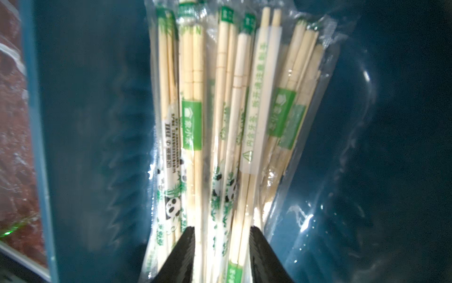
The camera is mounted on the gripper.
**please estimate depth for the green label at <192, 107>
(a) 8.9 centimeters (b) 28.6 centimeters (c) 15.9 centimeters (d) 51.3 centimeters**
a

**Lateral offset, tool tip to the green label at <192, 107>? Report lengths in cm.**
Left by 1.7 centimeters.

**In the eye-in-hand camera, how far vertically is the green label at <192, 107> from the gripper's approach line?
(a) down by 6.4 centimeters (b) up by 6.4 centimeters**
b

